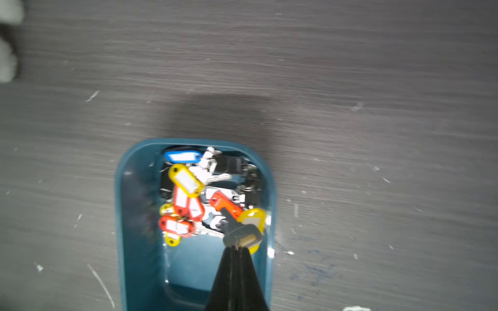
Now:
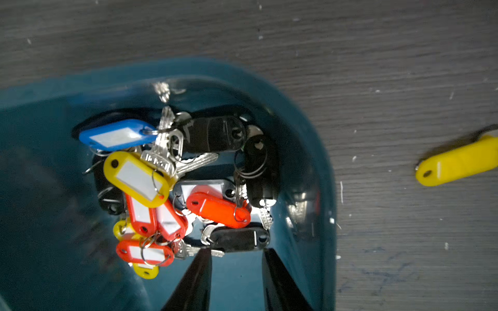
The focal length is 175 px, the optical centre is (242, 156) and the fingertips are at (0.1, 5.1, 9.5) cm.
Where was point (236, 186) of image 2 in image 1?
[238, 195]
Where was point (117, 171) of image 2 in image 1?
[176, 174]
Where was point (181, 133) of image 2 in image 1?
[215, 161]
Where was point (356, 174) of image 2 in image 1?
[304, 201]
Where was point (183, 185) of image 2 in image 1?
[209, 188]
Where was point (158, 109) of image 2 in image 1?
[205, 146]
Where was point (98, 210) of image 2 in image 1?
[155, 195]
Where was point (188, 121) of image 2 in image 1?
[220, 155]
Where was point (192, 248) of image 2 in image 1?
[204, 229]
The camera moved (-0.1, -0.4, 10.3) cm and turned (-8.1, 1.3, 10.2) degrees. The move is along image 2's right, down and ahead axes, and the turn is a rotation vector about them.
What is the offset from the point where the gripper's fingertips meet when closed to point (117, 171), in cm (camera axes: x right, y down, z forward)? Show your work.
Match in image 1: (176, 174)
Lens distortion: small
Corrected for the turn = (176, 174) rotated by (8.1, -1.3, -10.2) degrees = (174, 161)
Shift in x = 174 - 117 = 57 px
Pixels from centre = 174 - 242 = -68 px
Depth = (focal length * move right - pixels from centre * move ahead) / shift = (175 * (-0.1) - (-68) * 10.3) / 57 = (-17.5 - (-700.4)) / 57 = 682.9 / 57 = 12.0 cm
Right of the camera = (x - centre x) * depth / focal length = (117 - 242) * 12.0 / 175 = -8.6 cm
Down from the camera = (y - centre y) * depth / focal length = (171 - 156) * 12.0 / 175 = 1.0 cm
Offset = (right, down, depth) - fingertips = (-8.6, 1.0, 12.0) - (0.1, 5.1, 9.5) = (-8.7, -4.1, 2.5) cm
If I closed now, would that point be between the fingertips? no
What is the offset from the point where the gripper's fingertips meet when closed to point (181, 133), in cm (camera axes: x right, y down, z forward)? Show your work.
Match in image 1: (215, 161)
Lens distortion: small
Corrected for the turn = (215, 161) rotated by (8.1, -1.3, -10.2) degrees = (210, 141)
Shift in x = 210 - 181 = 29 px
Pixels from centre = 210 - 242 = -32 px
Depth = (focal length * move right - pixels from centre * move ahead) / shift = (175 * (-0.1) - (-32) * 10.3) / 29 = (-17.5 - (-329.6)) / 29 = 312.1 / 29 = 10.8 cm
Right of the camera = (x - centre x) * depth / focal length = (181 - 242) * 10.8 / 175 = -3.8 cm
Down from the camera = (y - centre y) * depth / focal length = (133 - 156) * 10.8 / 175 = -1.4 cm
Offset = (right, down, depth) - fingertips = (-3.8, -1.4, 10.8) - (0.1, 5.1, 9.5) = (-3.9, -6.5, 1.3) cm
If I closed now, would that point be between the fingertips? no
